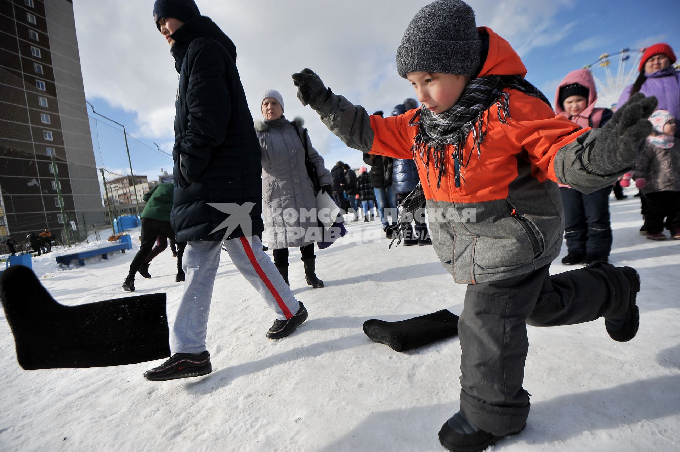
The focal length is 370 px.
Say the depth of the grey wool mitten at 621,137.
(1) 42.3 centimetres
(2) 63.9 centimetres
(2) 63.9 centimetres
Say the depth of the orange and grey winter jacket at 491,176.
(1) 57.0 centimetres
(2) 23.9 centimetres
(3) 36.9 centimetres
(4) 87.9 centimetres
(4) 87.9 centimetres
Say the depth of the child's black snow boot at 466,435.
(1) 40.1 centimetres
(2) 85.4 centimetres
(2) 85.4 centimetres
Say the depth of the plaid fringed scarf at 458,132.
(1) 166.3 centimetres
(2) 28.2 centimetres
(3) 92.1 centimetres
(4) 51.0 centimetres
(3) 92.1 centimetres
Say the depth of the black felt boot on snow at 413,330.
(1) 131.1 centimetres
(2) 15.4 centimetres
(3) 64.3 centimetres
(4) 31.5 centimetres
(1) 131.1 centimetres
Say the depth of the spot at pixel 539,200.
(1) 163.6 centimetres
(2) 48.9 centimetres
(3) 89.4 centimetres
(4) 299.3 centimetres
(3) 89.4 centimetres
